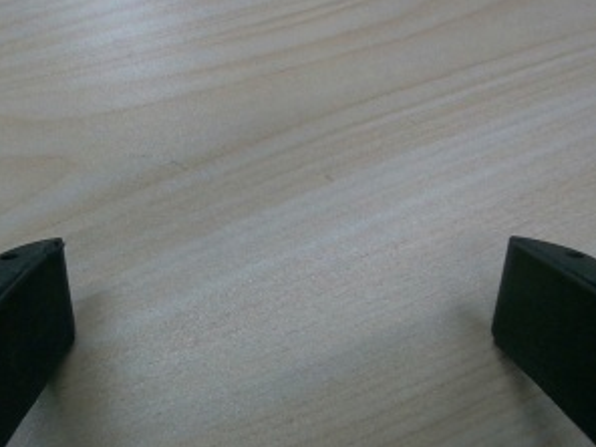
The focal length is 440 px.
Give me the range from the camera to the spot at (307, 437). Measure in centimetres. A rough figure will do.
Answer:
10cm
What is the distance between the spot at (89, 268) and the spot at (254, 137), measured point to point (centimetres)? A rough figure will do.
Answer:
6cm
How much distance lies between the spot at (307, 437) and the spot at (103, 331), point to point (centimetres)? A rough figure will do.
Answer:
5cm
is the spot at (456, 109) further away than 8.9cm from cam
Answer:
yep
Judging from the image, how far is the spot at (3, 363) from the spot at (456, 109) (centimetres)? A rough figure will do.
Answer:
13cm
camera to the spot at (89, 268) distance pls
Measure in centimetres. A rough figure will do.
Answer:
11cm
